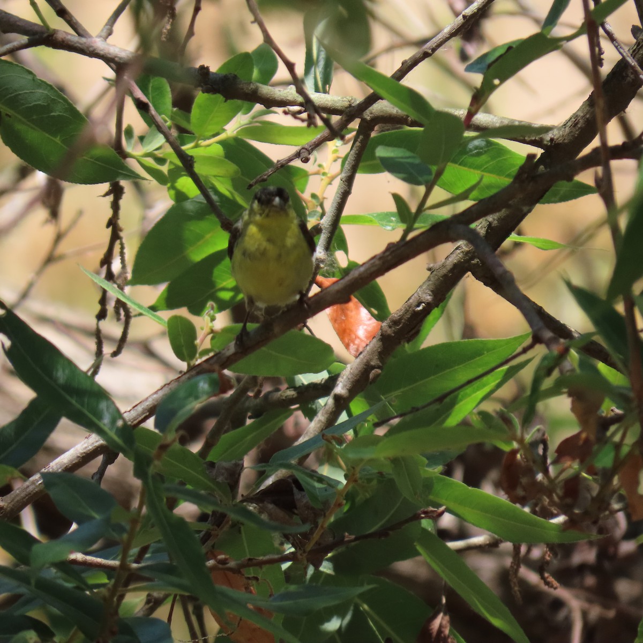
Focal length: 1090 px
- farther of the spot at pixel [415, 541] and the spot at pixel [358, 37]: The spot at pixel [415, 541].
- the orange leaf seen at [350, 321] distance to camera: 668 millimetres.
- the green leaf seen at [471, 166] distance to camera: 618 millimetres.
- the spot at pixel [466, 376] range from camera: 586 millimetres.
- the orange leaf seen at [350, 321] → the spot at pixel [358, 37] length: 283 millimetres.
- estimated 3D distance, the green leaf seen at [471, 166] to the spot at pixel [415, 541]: 216 millimetres.
- measured distance the spot at pixel [349, 323] to the spot at pixel [466, 376]: 106 millimetres.
